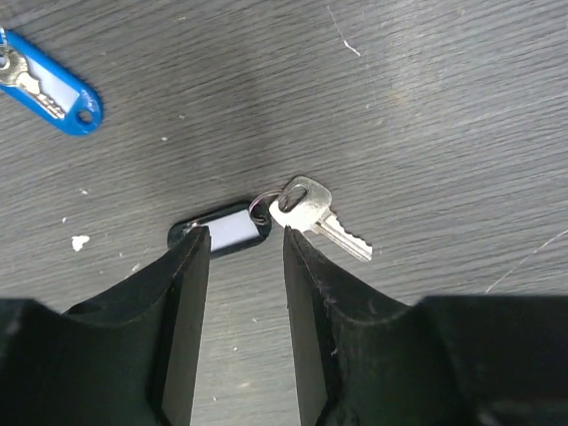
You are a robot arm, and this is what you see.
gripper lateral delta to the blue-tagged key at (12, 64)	left: 8 cm
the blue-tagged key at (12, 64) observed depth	14 cm
